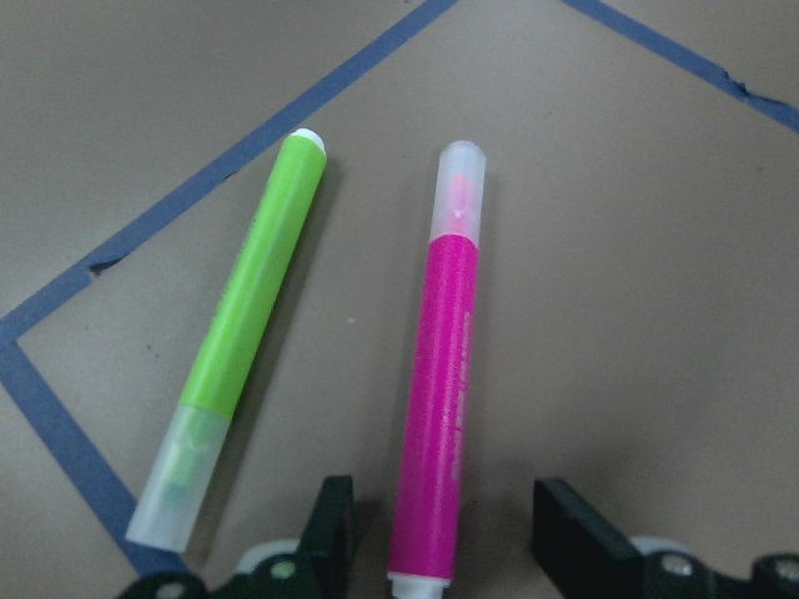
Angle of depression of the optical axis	65 deg
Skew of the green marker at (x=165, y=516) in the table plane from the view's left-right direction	76 deg
